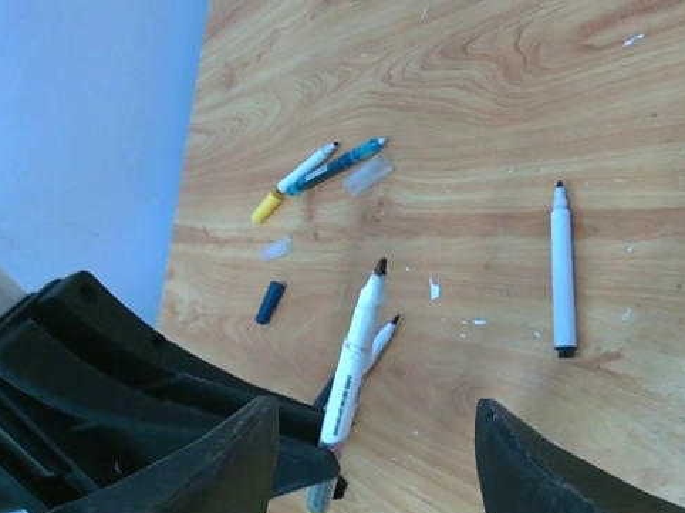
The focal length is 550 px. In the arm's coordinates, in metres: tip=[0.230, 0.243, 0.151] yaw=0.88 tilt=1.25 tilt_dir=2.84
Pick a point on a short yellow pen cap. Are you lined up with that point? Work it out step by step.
Short yellow pen cap: at (272, 202)
Where the gripper would land if lowered vertically: (609, 427)
Error right in the image ≈ -0.284 m
Error up in the image ≈ 0.205 m
Image right, in the arm's axes = (cos(yaw), sin(yaw)) = (cos(0.88), sin(0.88)) = (0.637, 0.771)
Image up, in the arm's axes = (-sin(yaw), cos(yaw)) = (-0.771, 0.637)
Move = error right × image right + error up × image up = -0.284 × (0.637, 0.771) + 0.205 × (-0.771, 0.637) = (-0.339, -0.088) m
Target = tip + move = (0.230, 0.243) + (-0.339, -0.088) = (-0.109, 0.155) m
Distance to move = √((-0.339)² + (-0.088)²) = 0.350 m
Lined up (within 0.02 m)? 0.350 ≥ 0.02, so no
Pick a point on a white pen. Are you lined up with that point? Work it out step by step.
White pen: at (562, 233)
Where the gripper would land if lowered vertically: (609, 427)
Error right in the image ≈ -0.010 m
Error up in the image ≈ 0.090 m
Image right, in the arm's axes = (cos(yaw), sin(yaw)) = (cos(0.88), sin(0.88)) = (0.637, 0.771)
Image up, in the arm's axes = (-sin(yaw), cos(yaw)) = (-0.771, 0.637)
Move = error right × image right + error up × image up = -0.010 × (0.637, 0.771) + 0.090 × (-0.771, 0.637) = (-0.076, 0.050) m
Target = tip + move = (0.230, 0.243) + (-0.076, 0.050) = (0.154, 0.293) m
Distance to move = √((-0.076)² + 0.050²) = 0.091 m
Lined up (within 0.02 m)? 0.091 ≥ 0.02, so no
